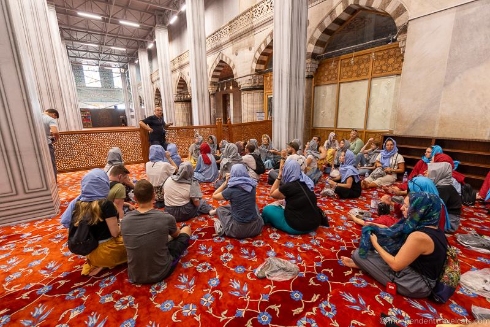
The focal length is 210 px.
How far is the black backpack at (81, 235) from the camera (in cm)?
163.7
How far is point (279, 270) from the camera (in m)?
1.828
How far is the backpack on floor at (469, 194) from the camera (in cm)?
325.6
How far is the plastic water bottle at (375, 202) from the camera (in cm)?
303.7
